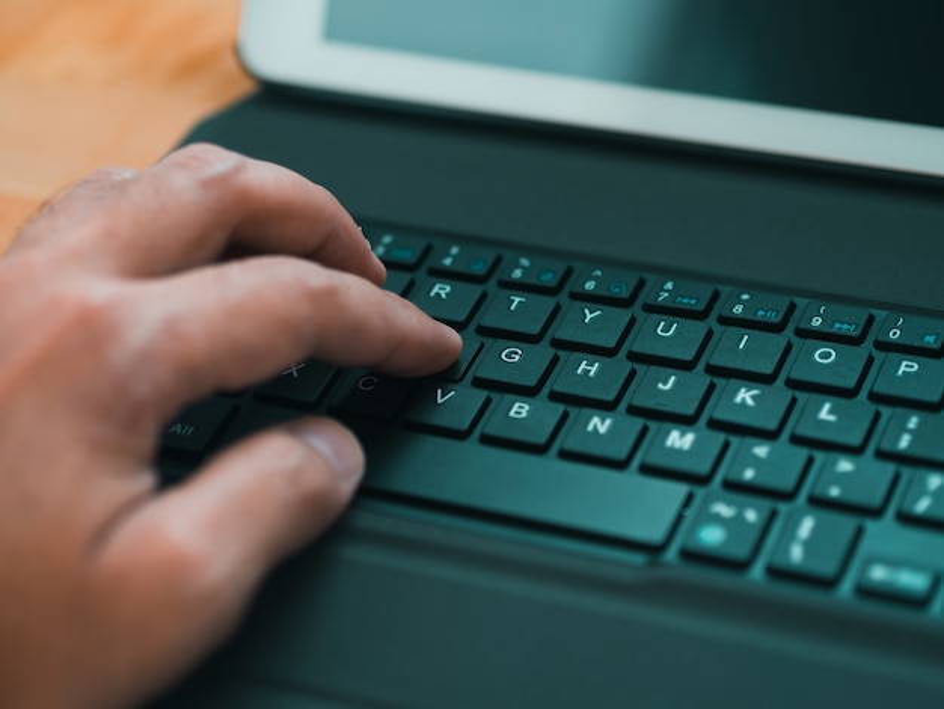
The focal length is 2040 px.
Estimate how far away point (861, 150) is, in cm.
48.5
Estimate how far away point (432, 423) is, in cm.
42.9
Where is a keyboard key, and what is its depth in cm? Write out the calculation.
Location: (533, 489)
Edges: (373, 462), (680, 513)
Apparent size = sqrt((680 - 373)^2 + (513 - 462)^2) = 311 px
Actual size ≈ 6.3 cm
Distance = focal length * actual size / apparent size = 2040 * 6.3 / 311 = 41.3 cm
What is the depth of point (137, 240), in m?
0.413
